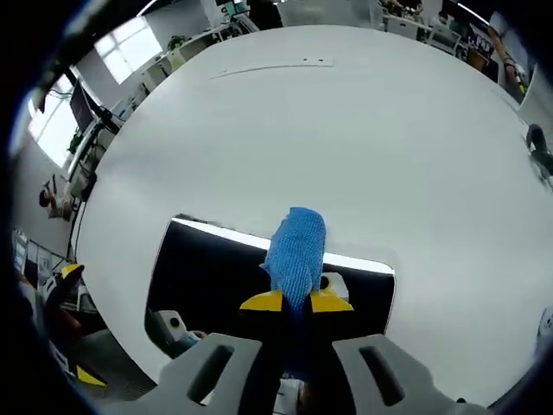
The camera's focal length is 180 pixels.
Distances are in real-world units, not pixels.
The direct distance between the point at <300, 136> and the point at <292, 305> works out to 17 cm.
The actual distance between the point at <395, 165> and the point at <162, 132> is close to 38 cm.
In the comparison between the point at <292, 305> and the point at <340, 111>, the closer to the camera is the point at <292, 305>.
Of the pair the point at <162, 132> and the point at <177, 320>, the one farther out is the point at <162, 132>.
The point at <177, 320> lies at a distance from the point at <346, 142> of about 25 cm.
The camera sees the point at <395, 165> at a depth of 16 cm.
